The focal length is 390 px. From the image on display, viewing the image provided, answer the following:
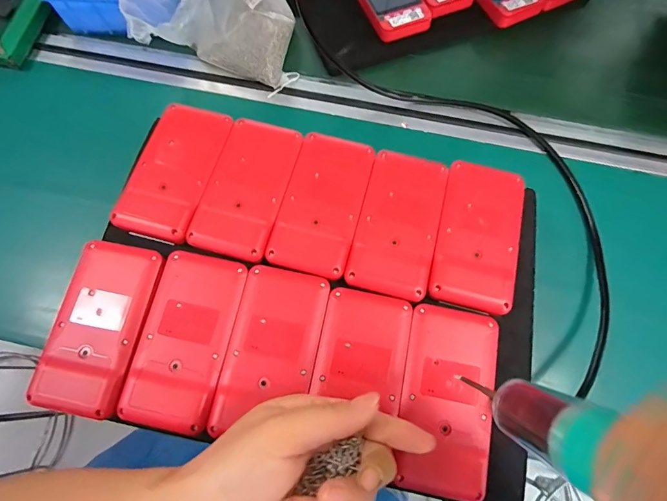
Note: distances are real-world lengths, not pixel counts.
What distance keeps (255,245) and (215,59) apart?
263mm

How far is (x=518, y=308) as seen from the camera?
0.30 m

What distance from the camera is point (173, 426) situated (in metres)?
0.26

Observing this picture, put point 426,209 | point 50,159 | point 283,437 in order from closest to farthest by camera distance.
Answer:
point 283,437 → point 426,209 → point 50,159

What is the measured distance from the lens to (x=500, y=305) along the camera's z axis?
10.99 inches

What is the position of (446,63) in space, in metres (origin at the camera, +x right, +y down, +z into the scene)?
(0.136, -0.226, 0.469)

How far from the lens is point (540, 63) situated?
484 millimetres

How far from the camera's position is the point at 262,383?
0.27m

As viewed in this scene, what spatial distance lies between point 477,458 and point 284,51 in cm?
43.2

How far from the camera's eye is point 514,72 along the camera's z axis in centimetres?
48.1

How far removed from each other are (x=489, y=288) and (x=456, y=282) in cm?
2.4

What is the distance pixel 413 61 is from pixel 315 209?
27.2 cm

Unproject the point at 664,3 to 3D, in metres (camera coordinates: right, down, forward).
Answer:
(0.427, -0.318, 0.500)

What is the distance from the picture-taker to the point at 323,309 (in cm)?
28.1

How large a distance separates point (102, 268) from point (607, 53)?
61.2cm

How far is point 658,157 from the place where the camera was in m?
0.42

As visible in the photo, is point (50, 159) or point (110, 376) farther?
point (50, 159)

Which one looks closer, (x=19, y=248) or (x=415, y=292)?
(x=415, y=292)

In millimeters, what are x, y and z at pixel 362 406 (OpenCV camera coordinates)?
(15, 84, 209)

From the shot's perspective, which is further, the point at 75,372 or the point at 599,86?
the point at 599,86

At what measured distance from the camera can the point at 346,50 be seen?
0.45 m

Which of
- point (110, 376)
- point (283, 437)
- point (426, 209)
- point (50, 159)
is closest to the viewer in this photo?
point (283, 437)

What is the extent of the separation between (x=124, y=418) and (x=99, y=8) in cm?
43.7
